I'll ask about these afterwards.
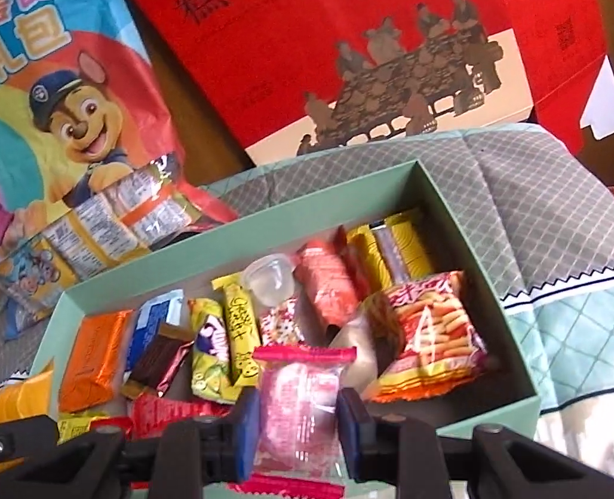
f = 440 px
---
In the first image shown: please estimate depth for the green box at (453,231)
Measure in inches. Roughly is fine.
Roughly 12 inches.
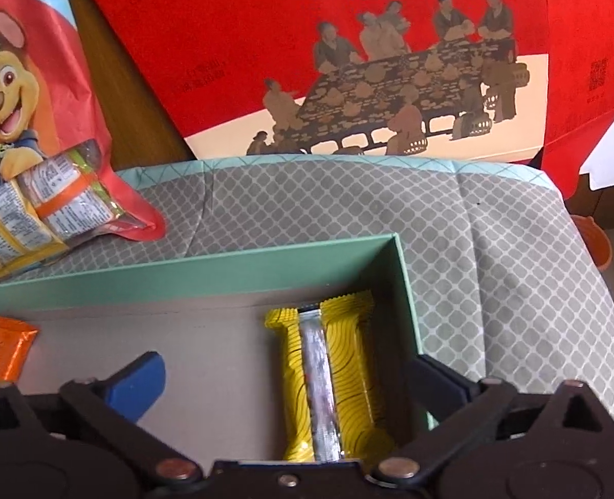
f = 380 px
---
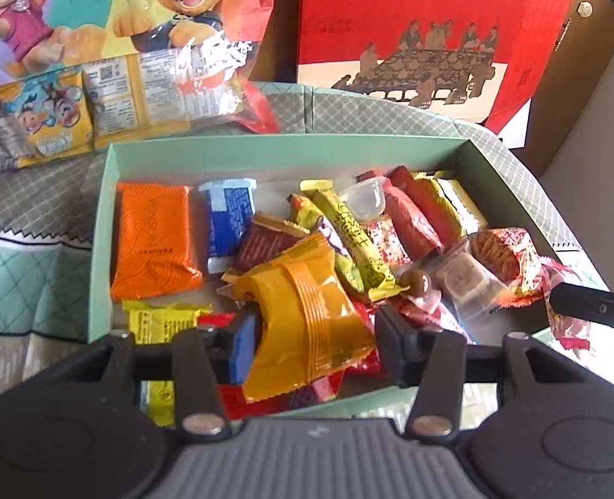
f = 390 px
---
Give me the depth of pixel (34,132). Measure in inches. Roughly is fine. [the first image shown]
Roughly 17 inches.
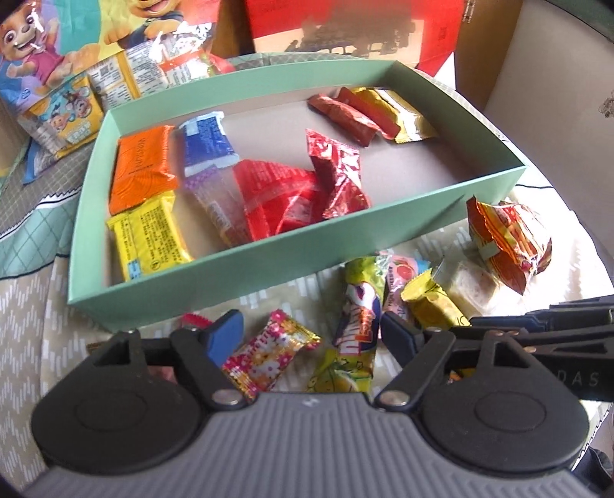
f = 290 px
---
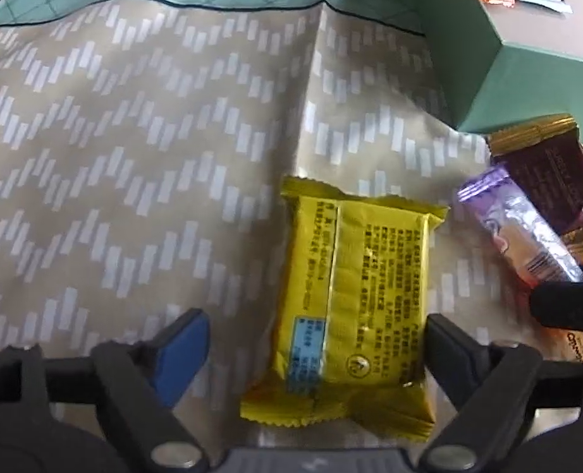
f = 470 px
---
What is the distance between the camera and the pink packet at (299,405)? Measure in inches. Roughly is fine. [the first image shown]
Roughly 5 inches.
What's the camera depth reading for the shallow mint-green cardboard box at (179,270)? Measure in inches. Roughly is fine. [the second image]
Roughly 9 inches.
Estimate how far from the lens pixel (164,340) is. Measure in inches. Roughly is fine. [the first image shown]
Roughly 14 inches.
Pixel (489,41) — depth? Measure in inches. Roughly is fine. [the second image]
Roughly 10 inches.
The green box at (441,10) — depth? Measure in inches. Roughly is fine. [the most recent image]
Roughly 9 inches.
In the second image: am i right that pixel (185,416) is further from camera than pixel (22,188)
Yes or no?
No.
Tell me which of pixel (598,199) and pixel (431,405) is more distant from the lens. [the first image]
Pixel (598,199).
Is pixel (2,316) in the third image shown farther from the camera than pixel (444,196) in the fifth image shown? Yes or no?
Yes.
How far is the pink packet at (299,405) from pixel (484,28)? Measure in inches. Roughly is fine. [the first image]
Roughly 18 inches.
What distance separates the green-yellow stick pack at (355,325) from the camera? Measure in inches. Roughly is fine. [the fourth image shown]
Roughly 6 inches.
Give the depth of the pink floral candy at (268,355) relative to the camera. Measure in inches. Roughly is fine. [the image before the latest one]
Roughly 6 inches.
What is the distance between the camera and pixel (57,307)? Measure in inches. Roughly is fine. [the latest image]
Roughly 6 inches.
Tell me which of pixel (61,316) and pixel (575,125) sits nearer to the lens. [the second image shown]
Pixel (61,316).
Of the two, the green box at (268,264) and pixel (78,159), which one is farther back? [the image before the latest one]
Pixel (78,159).
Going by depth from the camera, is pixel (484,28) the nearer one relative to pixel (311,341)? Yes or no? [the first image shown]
No.
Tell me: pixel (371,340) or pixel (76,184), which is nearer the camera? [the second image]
Pixel (371,340).
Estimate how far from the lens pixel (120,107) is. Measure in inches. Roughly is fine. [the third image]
Roughly 13 inches.
